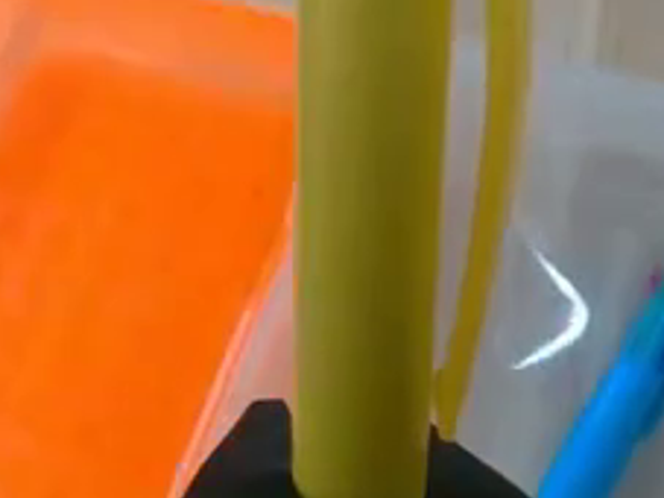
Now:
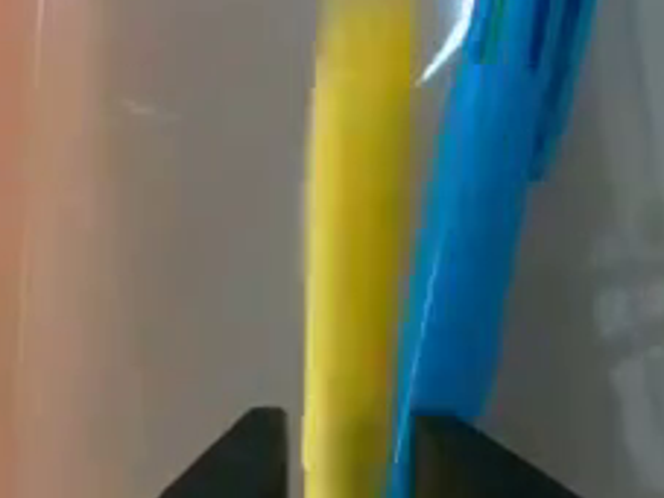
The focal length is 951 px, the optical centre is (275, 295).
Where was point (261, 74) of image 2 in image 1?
[487, 323]
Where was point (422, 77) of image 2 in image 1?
[587, 357]
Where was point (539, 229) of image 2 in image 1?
[634, 470]
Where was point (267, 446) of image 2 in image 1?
on the gripper
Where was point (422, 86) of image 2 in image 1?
[585, 362]
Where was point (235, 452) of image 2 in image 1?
on the gripper
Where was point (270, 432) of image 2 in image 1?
on the gripper
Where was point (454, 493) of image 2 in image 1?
on the gripper
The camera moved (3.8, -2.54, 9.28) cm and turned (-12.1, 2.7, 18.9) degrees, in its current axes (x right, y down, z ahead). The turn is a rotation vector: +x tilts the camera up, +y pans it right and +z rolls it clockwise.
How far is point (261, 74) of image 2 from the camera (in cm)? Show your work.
Match in image 1: (487, 323)
Lens distortion: small
Corrected for the turn = (487, 323) rotated by (12.1, -2.7, -18.9) degrees = (410, 60)
Shift in x = 410 - 261 = 149 px
Pixels from centre = 410 - 275 = 135 px
Depth = (focal length * move right - pixels from centre * move ahead) / shift = (951 * 3.8 - 135 * 9.28) / 149 = (3613.8 - 1252.8) / 149 = 2361 / 149 = 15.8 cm
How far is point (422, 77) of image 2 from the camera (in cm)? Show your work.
Match in image 1: (587, 357)
Lens distortion: small
Corrected for the turn = (587, 357) rotated by (12.1, -2.7, -18.9) degrees = (514, 61)
Shift in x = 514 - 422 = 92 px
Pixels from centre = 514 - 275 = 239 px
Depth = (focal length * move right - pixels from centre * move ahead) / shift = (951 * 3.8 - 239 * 9.28) / 92 = (3613.8 - 2217.92) / 92 = 1395.88 / 92 = 15.2 cm
